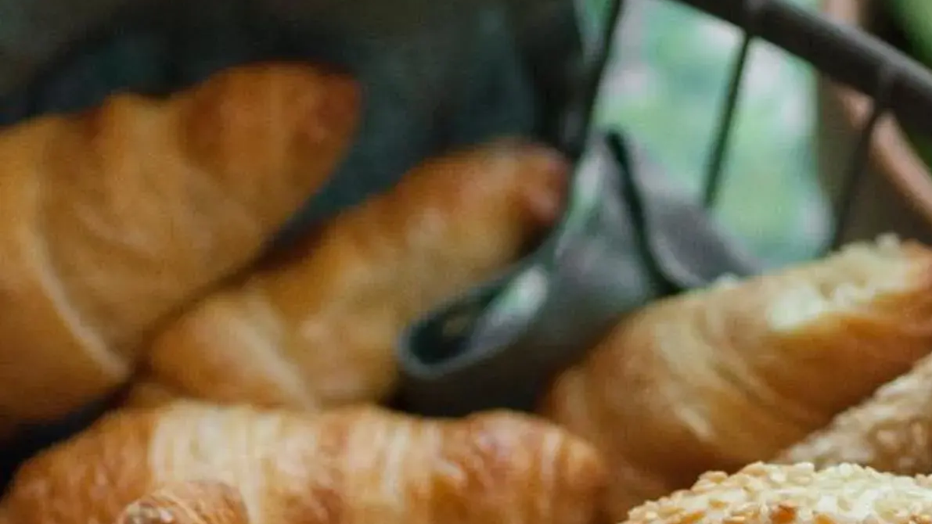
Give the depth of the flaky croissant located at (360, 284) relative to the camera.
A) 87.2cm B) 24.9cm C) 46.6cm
C)

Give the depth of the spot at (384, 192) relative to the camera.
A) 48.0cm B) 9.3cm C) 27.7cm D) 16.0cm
A)

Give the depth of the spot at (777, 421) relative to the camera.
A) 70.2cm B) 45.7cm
B)

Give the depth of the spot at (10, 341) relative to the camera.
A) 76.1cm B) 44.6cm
B)

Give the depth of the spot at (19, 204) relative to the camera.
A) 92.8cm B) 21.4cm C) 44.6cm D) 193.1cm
C)

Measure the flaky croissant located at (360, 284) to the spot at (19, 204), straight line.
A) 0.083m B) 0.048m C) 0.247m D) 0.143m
B)

